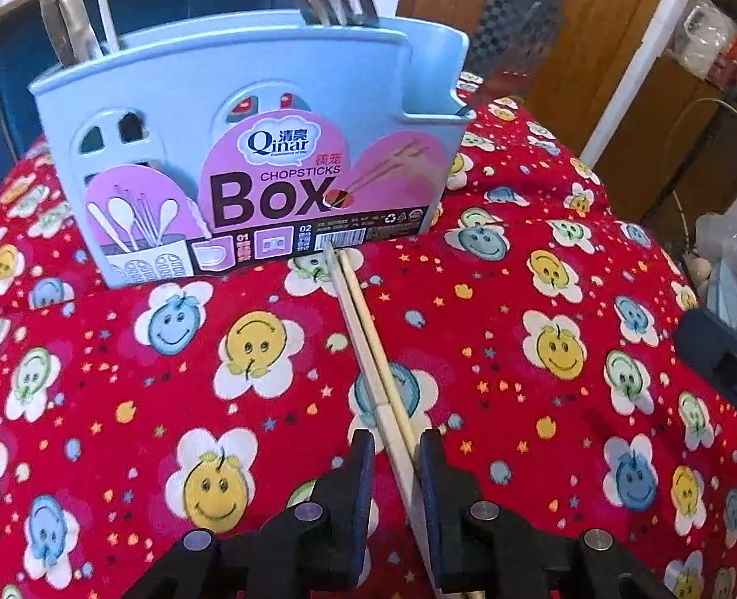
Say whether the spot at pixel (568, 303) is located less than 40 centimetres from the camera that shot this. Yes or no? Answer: yes
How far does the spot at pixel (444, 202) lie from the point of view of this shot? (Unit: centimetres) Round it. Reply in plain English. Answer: In camera coordinates, the spot at pixel (444, 202) has a depth of 25 centimetres.
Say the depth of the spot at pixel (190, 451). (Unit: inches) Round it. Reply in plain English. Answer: The spot at pixel (190, 451) is at a depth of 5 inches.
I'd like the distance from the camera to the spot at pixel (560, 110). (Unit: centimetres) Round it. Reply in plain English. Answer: The z-distance from the camera to the spot at pixel (560, 110) is 117 centimetres.
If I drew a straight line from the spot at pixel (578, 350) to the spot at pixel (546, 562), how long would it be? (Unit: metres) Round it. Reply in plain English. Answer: The straight-line distance between the spot at pixel (578, 350) and the spot at pixel (546, 562) is 0.13 metres.
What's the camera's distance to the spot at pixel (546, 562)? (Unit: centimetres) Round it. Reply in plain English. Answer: From the lens, the spot at pixel (546, 562) is about 5 centimetres away.
